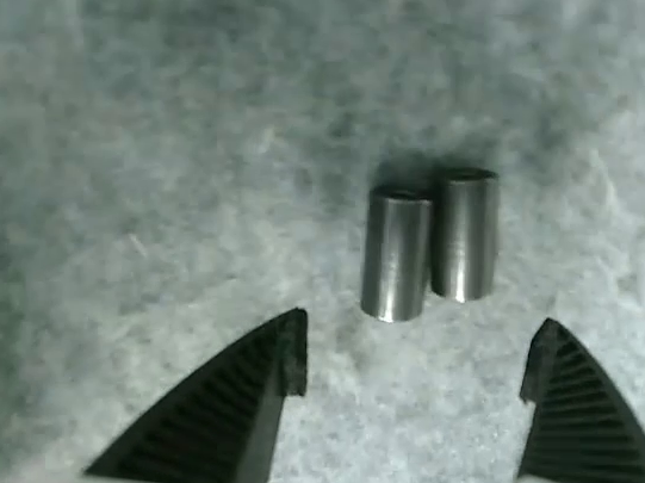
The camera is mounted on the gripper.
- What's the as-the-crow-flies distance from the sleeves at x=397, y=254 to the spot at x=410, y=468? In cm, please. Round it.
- Approximately 8 cm.
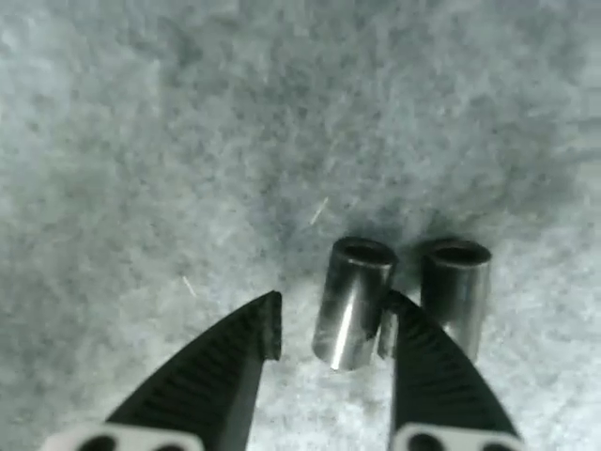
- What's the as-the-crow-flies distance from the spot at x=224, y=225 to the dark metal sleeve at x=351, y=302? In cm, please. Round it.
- Approximately 4 cm.
